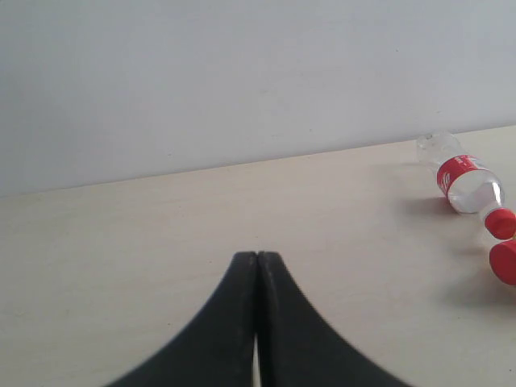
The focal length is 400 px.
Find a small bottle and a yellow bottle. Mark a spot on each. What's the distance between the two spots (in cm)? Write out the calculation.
Small bottle: at (467, 182), depth ≈ 48.3 cm
Yellow bottle: at (505, 260), depth ≈ 37.6 cm
Difference across the image ≈ 7.4 cm
Depth difference = 48.3 − 37.6 = 10.7 cm
Total distance = √(difference across the image² + depth difference²) = √(7.4² + 10.7²) = 13.0 cm
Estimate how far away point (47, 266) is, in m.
0.48
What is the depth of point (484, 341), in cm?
33.9
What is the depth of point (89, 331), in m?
0.38
